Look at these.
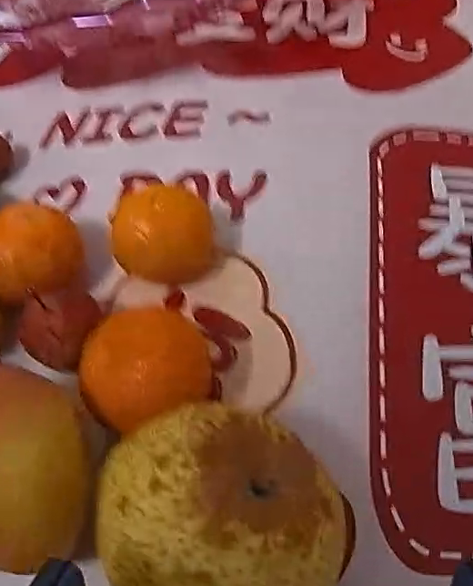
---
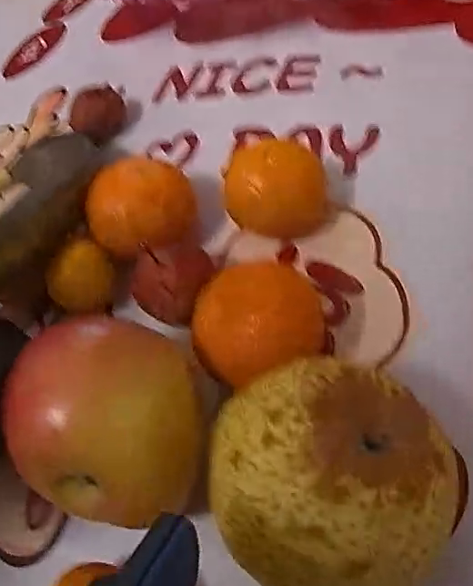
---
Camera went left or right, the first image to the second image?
left

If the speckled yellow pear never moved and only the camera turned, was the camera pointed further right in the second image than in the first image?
no

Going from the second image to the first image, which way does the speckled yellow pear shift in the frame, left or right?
left

